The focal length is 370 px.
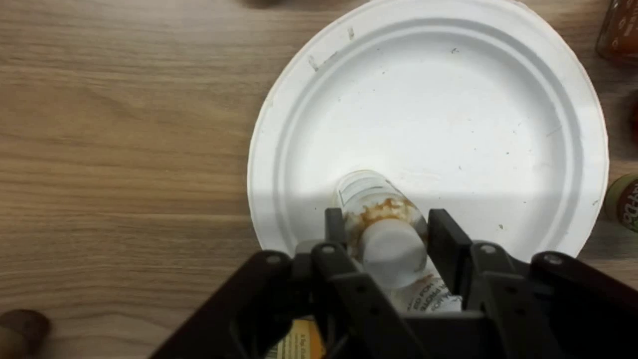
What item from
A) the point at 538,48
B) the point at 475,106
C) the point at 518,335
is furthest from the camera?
the point at 475,106

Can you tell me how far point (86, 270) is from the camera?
0.24 m

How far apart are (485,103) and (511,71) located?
23 mm

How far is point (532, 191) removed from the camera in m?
0.24

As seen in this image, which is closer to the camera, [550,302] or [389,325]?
[389,325]

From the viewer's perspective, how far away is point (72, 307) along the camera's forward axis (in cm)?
24.6

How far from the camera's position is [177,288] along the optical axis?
0.25m

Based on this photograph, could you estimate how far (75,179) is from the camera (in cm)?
22.7

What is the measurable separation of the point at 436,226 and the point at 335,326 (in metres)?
0.07

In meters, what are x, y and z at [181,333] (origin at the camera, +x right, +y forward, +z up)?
(-0.033, 0.087, -0.036)

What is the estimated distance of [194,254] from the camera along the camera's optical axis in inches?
9.55

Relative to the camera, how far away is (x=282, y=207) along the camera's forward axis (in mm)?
226

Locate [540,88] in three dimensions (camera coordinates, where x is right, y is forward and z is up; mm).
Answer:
(130, 216, 55)

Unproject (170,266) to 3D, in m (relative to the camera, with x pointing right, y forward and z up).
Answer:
(-0.100, 0.243, -0.056)

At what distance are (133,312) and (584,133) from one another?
1.010ft

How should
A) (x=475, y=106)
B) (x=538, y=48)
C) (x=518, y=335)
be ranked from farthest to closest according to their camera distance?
(x=475, y=106)
(x=538, y=48)
(x=518, y=335)

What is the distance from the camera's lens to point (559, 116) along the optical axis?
21.8 cm

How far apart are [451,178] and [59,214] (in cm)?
25.2

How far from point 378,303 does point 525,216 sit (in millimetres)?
194

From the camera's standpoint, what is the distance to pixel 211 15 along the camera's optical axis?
0.691 ft

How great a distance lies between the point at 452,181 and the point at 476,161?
20 mm

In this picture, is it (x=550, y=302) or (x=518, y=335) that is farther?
(x=550, y=302)

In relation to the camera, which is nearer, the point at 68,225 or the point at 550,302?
the point at 550,302
